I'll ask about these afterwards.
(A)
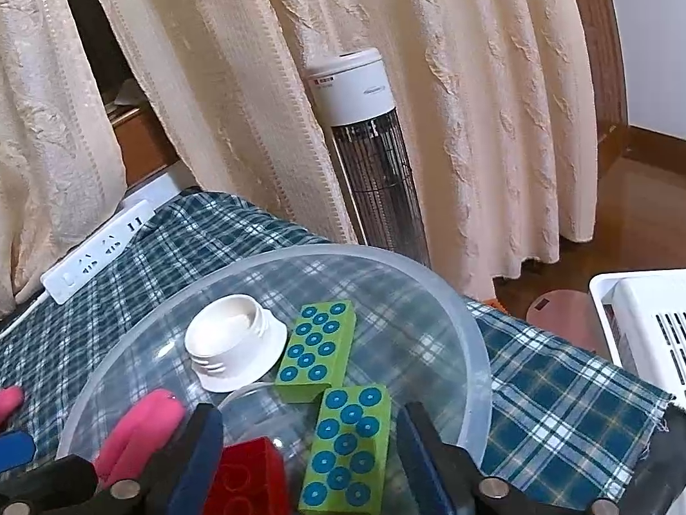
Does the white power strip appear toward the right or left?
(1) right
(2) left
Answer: (2)
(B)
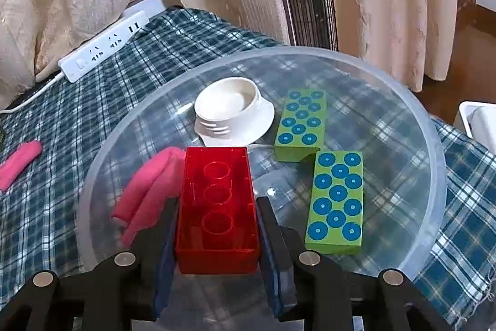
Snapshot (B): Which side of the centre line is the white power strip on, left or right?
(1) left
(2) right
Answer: (1)
